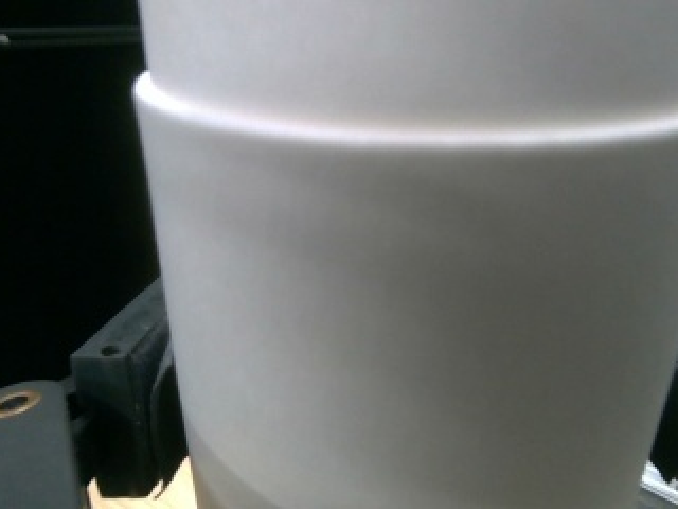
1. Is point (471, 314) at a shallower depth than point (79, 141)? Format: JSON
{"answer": true}
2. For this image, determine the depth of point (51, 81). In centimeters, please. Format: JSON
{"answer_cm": 88.7}
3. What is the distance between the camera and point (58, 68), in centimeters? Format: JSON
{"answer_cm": 89.3}
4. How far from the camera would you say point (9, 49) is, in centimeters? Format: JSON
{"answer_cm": 82.8}
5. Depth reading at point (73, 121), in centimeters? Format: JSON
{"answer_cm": 92.2}
